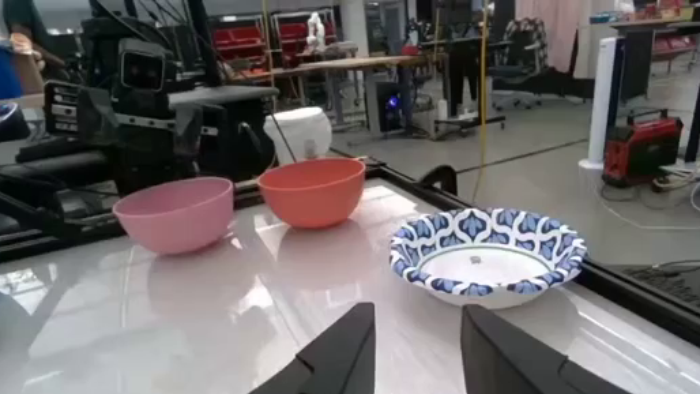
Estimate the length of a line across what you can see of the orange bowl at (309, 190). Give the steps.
Actual size: about 13.3 cm
Edges: (262, 193), (361, 193)
Size in pixels = 361 - 262 = 99 px
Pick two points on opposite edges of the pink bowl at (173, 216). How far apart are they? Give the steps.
Actual size: about 13.2 cm
Edges: (123, 226), (231, 208)
Size in pixels = sqrt((231 - 123)^2 + (226 - 208)^2) = 109 px
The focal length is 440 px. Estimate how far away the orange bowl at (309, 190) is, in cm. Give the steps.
Distance from the camera = focal length * actual size / size in pixels = 440 * 13.3 / 99 = 59.1 cm
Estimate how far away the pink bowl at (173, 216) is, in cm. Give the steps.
Distance from the camera = focal length * actual size / size in pixels = 440 * 13.2 / 109 = 53.3 cm
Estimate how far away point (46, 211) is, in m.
0.618
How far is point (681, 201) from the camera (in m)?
2.340
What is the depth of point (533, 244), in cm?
45.7
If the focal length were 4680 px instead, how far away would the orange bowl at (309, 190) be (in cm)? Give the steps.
Distance from the camera = focal length * actual size / size in pixels = 4680 * 13.3 / 99 = 628.7 cm
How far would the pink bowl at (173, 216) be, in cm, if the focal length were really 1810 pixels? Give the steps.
Distance from the camera = focal length * actual size / size in pixels = 1810 * 13.2 / 109 = 219.2 cm
